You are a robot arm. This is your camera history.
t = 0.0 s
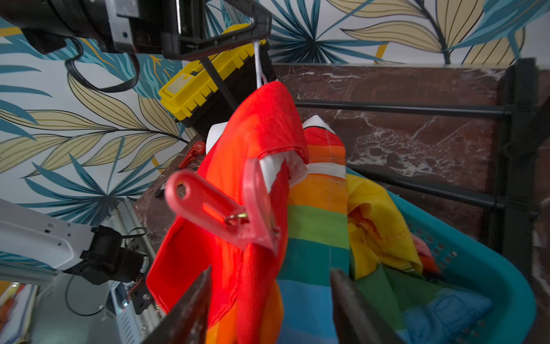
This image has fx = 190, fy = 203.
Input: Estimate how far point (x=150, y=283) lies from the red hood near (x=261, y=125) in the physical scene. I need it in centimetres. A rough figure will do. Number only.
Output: 16
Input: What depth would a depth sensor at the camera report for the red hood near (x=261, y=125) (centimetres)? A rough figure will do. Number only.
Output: 11
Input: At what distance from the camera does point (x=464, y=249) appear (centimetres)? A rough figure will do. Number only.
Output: 19
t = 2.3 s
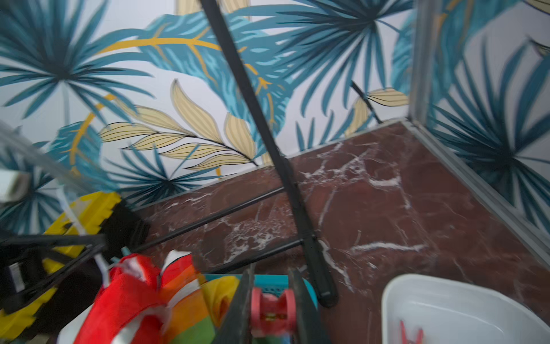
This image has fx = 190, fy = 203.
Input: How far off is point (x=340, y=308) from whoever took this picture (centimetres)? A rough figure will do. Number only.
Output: 34
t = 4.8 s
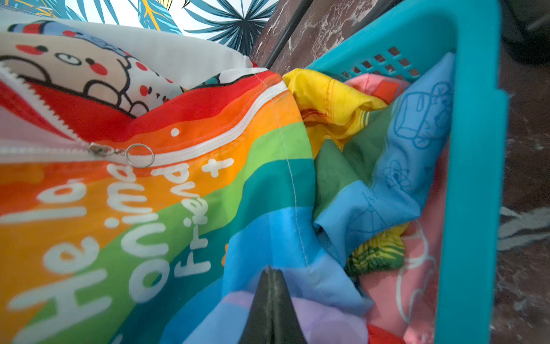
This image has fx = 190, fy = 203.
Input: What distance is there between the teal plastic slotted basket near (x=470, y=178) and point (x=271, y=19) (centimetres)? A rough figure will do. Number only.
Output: 63
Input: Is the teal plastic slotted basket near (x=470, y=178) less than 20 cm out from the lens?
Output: Yes
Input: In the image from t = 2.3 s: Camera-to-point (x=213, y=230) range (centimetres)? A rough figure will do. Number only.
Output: 58
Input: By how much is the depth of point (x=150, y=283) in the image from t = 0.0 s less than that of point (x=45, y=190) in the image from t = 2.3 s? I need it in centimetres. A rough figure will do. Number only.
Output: 51
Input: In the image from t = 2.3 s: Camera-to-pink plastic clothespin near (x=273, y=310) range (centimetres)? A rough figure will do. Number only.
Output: 7
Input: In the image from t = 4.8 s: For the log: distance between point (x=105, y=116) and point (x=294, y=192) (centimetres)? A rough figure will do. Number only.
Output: 16
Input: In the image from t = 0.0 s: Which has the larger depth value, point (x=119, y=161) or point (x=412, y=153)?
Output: point (x=119, y=161)
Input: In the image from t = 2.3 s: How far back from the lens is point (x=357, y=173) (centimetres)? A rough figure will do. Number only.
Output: 52
